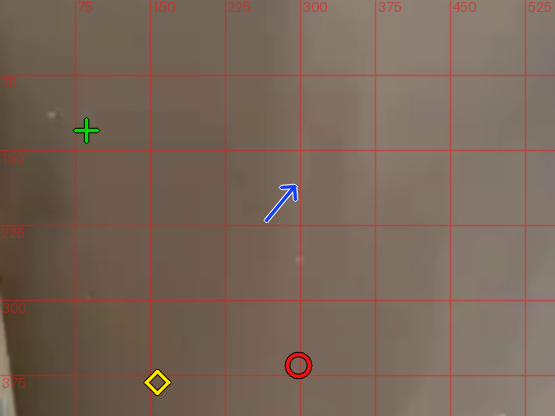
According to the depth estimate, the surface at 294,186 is 24.8 cm from the camera.
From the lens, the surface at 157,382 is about 26.3 cm away.
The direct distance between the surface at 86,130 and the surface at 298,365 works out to 10.9 cm.
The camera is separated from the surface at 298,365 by 26.0 cm.
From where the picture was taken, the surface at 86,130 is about 24.7 cm away.
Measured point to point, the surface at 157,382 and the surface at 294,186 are 8.7 cm apart.
